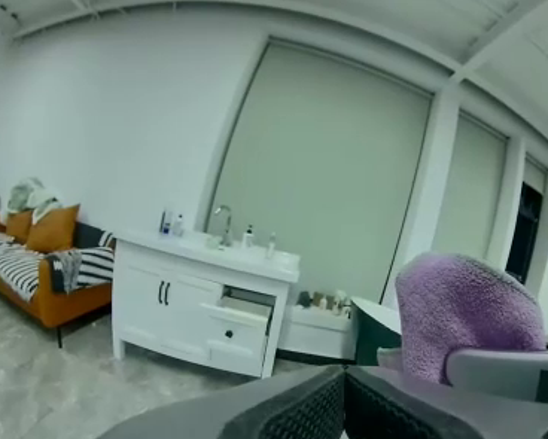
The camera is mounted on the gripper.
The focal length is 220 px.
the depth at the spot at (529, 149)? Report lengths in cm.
147.4cm from the camera.

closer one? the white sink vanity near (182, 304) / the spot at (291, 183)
Looks like the white sink vanity near (182, 304).

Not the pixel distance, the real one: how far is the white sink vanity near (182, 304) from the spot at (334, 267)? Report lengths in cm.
That's roughly 110.2cm.

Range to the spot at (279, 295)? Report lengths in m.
I'd estimate 1.085m.

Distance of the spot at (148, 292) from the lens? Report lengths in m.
Roughly 1.147m from the viewpoint.

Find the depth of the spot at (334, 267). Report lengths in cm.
The camera is 168.4cm from the spot at (334, 267).

